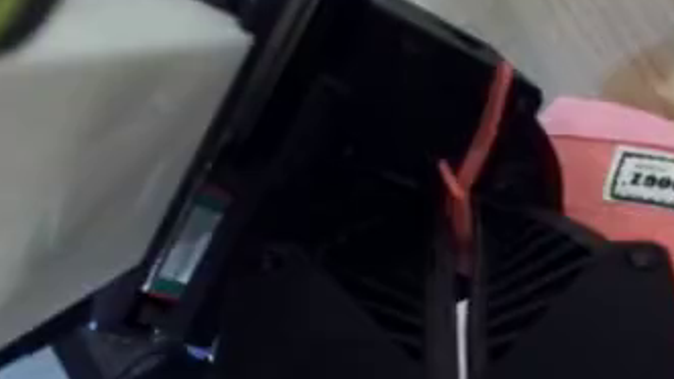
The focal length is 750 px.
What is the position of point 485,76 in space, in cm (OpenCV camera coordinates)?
(3.6, -2.8, 17.9)

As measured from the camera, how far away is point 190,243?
0.555ft

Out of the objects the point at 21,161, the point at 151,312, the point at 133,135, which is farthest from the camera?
the point at 151,312

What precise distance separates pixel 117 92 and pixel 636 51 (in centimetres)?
20.3

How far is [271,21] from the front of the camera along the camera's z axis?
15.4 centimetres

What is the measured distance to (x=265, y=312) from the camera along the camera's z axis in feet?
0.500

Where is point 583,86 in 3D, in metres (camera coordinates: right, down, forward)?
(0.094, -0.039, 0.273)

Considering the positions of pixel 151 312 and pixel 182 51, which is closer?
pixel 182 51

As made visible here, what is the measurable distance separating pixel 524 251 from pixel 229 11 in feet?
0.277

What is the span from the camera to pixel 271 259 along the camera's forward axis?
0.167 meters

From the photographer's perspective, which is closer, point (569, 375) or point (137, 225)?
point (569, 375)

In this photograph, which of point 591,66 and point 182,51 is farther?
point 591,66

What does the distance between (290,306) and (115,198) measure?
40mm

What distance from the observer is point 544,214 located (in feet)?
0.572

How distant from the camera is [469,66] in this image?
0.177 metres

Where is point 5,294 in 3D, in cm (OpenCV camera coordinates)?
(-4.8, 1.5, 11.9)

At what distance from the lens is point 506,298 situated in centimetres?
16.1

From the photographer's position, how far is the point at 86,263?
0.140 metres

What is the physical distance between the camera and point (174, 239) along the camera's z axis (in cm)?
16.7

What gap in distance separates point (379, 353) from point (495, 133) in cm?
7.1

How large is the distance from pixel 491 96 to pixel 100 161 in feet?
0.318

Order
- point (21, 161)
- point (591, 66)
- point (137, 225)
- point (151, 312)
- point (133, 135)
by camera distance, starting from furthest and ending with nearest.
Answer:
1. point (591, 66)
2. point (151, 312)
3. point (137, 225)
4. point (133, 135)
5. point (21, 161)

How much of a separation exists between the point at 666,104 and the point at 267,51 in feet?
0.546
